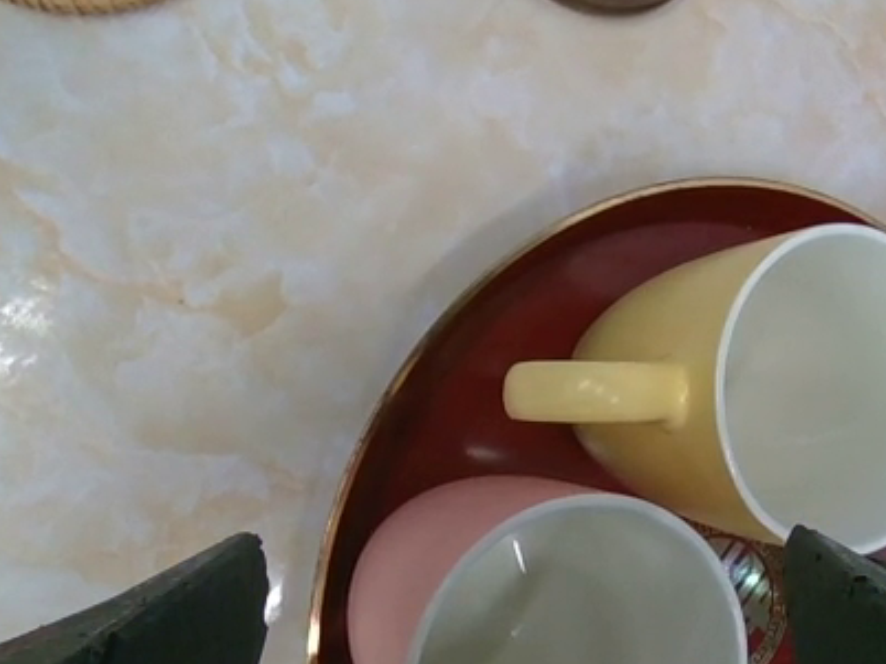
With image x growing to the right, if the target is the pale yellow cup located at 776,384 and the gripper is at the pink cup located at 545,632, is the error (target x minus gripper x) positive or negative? Positive.
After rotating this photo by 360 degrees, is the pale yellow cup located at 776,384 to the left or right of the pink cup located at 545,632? Right.
